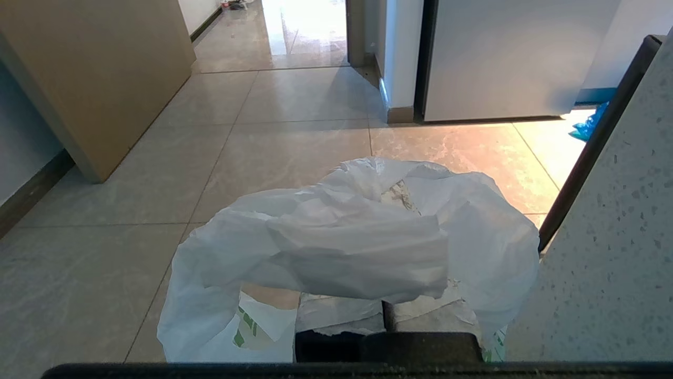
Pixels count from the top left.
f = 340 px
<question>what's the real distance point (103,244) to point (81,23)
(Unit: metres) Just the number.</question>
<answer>0.79</answer>
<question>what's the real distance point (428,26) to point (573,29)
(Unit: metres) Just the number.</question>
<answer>0.53</answer>
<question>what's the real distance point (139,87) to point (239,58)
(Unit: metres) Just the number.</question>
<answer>0.83</answer>
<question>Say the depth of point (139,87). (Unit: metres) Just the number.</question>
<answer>1.50</answer>
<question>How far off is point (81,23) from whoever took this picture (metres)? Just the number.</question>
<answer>1.18</answer>
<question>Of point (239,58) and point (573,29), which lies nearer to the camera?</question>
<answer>point (573,29)</answer>
